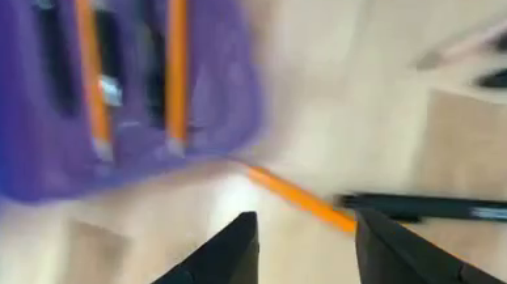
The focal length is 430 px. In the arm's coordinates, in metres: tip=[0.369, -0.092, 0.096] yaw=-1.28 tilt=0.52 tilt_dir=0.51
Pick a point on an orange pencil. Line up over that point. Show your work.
Orange pencil: at (300, 200)
Spot straight below the gripper: (319, 228)
Gap right in the image ≈ -0.009 m
Gap up in the image ≈ 0.013 m
Image right, in the arm's axes = (cos(yaw), sin(yaw)) = (cos(-1.28), sin(-1.28)) = (0.287, -0.958)
Image up, in the arm's axes = (-sin(yaw), cos(yaw)) = (0.958, 0.287)
Move = gap right · image right + gap up · image up = -0.009 · (0.287, -0.958) + 0.013 · (0.958, 0.287) = (0.010, 0.012) m
New position = tip + move = (0.369, -0.092) + (0.010, 0.012) = (0.379, -0.080) m
Distance to move = √(0.010² + 0.012²) = 0.016 m
Lined up before moving (within 0.02 m)? 0.016 < 0.02, so yes
